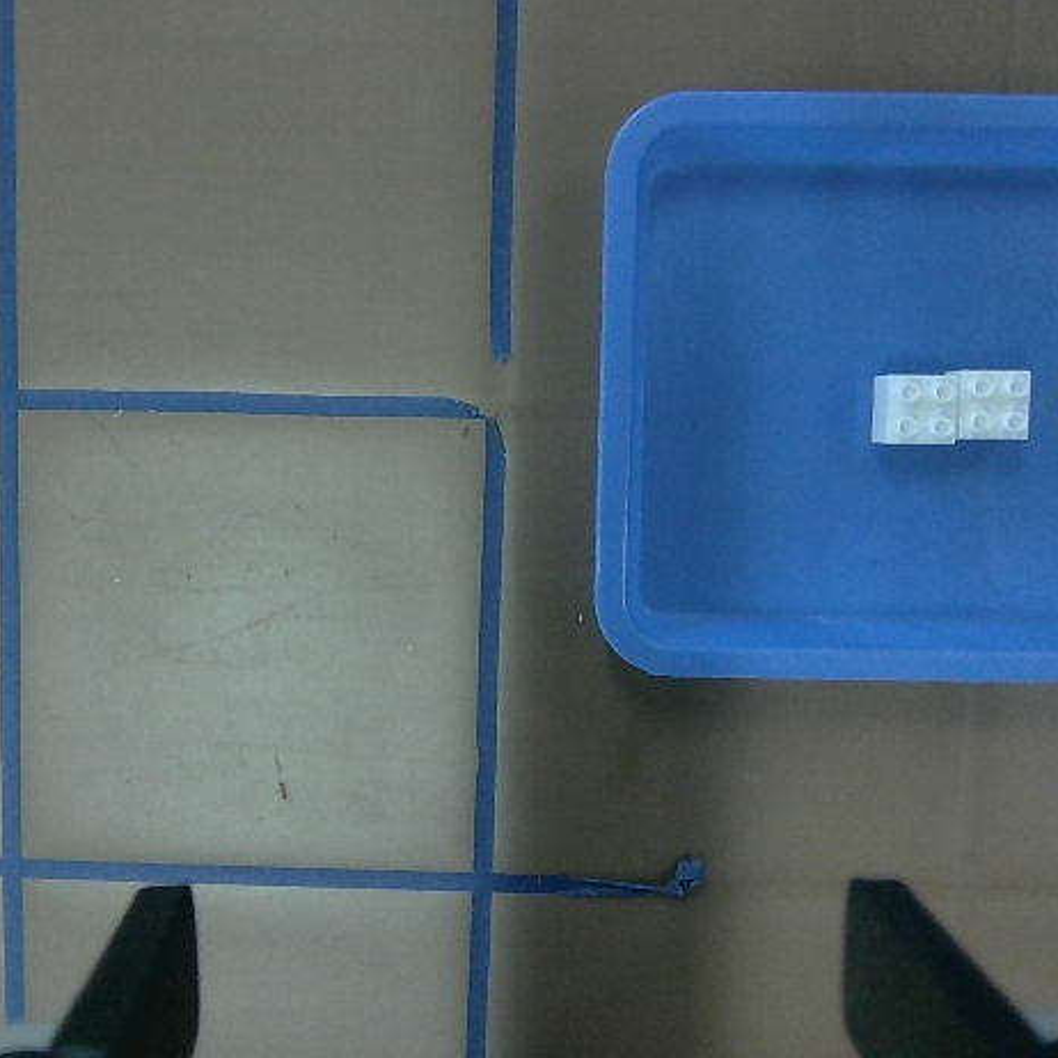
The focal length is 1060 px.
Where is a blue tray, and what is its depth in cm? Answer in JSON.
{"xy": [807, 246], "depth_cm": 50.5}
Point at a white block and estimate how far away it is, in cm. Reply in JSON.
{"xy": [912, 406], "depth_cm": 49.2}
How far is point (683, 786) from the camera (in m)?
0.533
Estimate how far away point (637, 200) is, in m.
0.482
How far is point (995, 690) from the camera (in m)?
0.525
